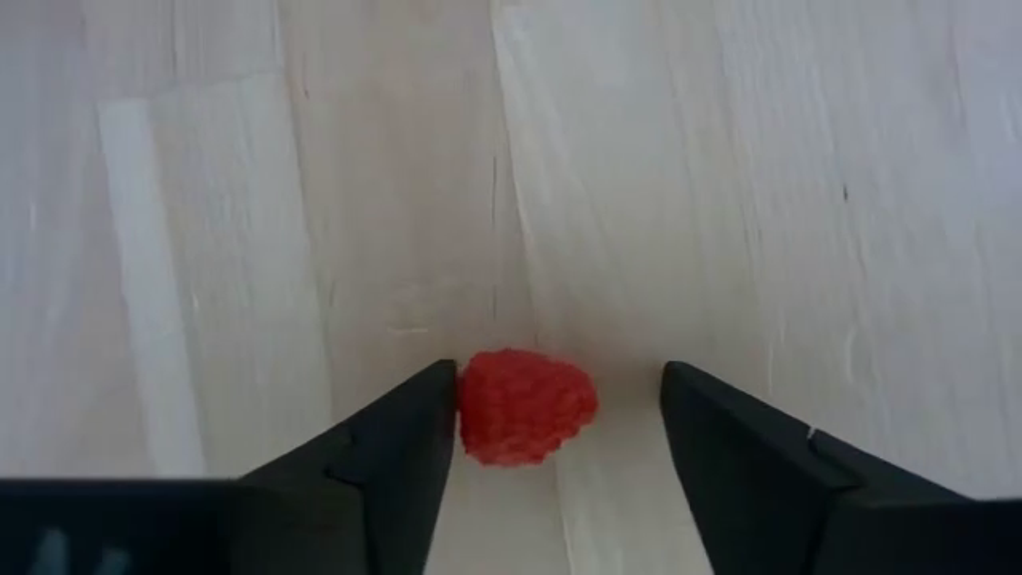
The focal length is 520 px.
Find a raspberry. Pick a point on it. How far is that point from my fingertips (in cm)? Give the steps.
Where the fingertips would meet: at (563, 383), depth: about 11.0 cm
Raspberry: at (526, 406), depth: about 9.6 cm
Ahead = object depth - fingertip depth = 9.6 - 11.0 = -1.4 cm
Right of the fingertips: about -0.8 cm
Down from the fingertips: about 0.2 cm
Distance = sqrt(ahead^2 + right^2 + down^2) = sqrt((-1.4)^2 + (-0.8)^2 + 0.2^2) = 1.6 cm
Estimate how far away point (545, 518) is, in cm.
11.2
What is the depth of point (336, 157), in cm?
11.4
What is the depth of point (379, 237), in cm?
11.4
